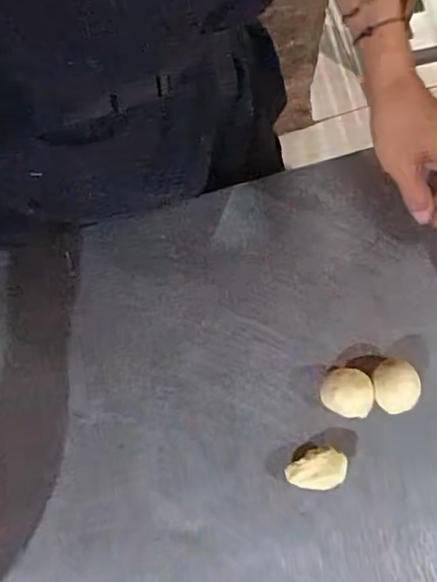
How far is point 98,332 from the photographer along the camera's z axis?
54.9 cm

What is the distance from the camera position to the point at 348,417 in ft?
1.638

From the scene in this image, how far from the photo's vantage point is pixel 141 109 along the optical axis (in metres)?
0.429

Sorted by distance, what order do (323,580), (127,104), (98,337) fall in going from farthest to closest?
(98,337) → (323,580) → (127,104)

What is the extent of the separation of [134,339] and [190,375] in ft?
0.203

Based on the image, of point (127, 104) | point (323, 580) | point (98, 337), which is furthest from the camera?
point (98, 337)

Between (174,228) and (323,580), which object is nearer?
(323,580)

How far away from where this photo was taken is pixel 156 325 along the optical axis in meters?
0.552

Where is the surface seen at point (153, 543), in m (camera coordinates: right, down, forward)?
(-0.055, 0.218, 0.513)

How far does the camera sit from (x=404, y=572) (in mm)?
487

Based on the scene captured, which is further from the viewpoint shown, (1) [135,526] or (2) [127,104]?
(1) [135,526]

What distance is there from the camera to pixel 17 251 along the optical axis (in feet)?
1.878

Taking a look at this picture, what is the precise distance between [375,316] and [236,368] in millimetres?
138

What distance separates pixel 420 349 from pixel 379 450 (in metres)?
0.097

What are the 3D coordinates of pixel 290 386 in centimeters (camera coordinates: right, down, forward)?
(6.5, 8.6, 52.4)

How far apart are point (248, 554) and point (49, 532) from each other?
17.0 centimetres

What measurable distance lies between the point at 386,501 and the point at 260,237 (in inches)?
10.35

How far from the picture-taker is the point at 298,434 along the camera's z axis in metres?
0.513

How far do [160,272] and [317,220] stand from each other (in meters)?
0.160

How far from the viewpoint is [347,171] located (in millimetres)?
570

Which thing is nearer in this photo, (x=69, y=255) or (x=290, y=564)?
(x=290, y=564)

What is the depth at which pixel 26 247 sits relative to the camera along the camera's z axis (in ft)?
1.873

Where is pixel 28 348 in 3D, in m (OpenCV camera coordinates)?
(-0.176, 0.053, 0.554)
